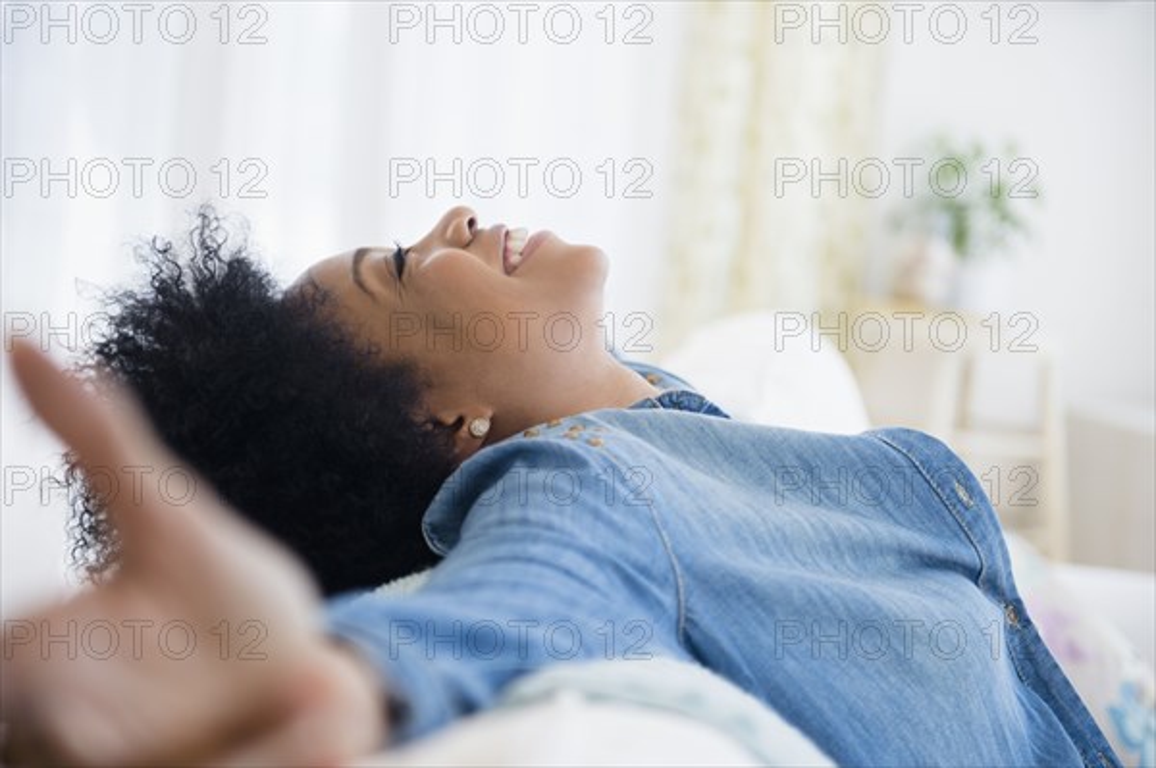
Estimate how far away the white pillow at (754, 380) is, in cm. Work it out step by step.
Edge pixels: (663, 364), (861, 392)
True size ≈ 28.7 cm
Size in pixels = √((861 − 663)² + (392 − 364)²) = 200 px
Focal length ≈ 1240 px
Distance = focal length × true size ÷ size in pixels = 1240 × 28.7 ÷ 200 = 177.9 cm
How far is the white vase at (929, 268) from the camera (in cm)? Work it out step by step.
Edge pixels: (891, 277), (960, 277)
True size ≈ 20.8 cm
Size in pixels = 960 − 891 = 69 px
Distance = focal length × true size ÷ size in pixels = 1240 × 20.8 ÷ 69 = 373.8 cm
